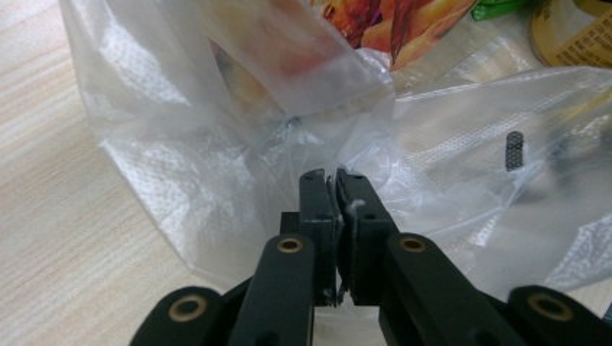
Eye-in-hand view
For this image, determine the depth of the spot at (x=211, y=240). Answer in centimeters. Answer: ~10.2 cm
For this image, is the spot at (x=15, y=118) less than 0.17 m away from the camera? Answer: Yes
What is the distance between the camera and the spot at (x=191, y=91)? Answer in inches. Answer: ~4.9 in
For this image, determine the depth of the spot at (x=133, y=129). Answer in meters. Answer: ~0.110 m
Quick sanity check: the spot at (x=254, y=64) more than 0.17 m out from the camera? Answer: No
